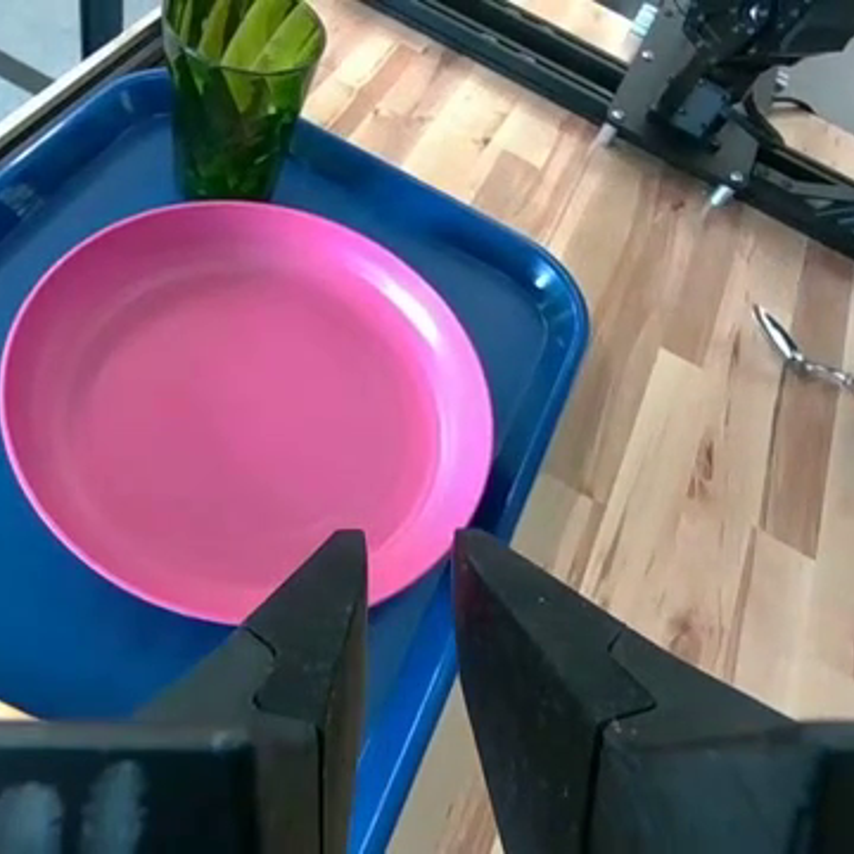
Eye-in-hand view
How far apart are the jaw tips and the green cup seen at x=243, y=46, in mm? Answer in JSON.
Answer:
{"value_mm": 429}
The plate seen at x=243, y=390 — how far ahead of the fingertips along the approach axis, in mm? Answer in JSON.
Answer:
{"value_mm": 311}
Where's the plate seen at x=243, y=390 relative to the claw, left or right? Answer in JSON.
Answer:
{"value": "left"}
